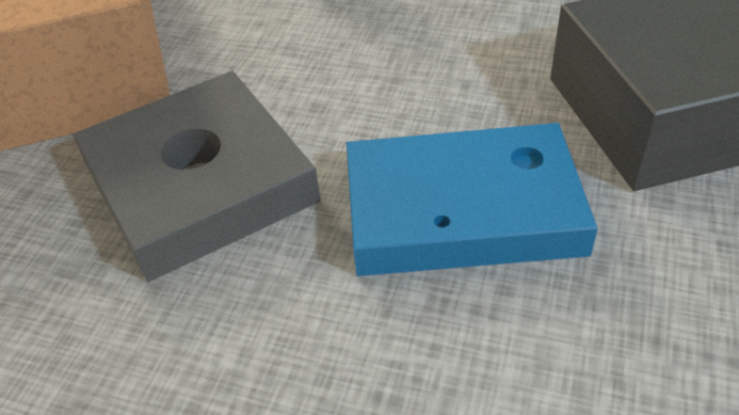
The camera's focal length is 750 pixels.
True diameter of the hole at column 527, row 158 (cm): 1
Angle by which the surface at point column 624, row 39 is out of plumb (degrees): 90
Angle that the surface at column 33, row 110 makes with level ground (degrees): 90
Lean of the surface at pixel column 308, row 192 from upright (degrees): 0
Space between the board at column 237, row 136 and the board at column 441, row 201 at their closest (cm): 1
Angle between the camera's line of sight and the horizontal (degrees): 46
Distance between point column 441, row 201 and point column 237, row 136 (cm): 8
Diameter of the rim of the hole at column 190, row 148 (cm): 2
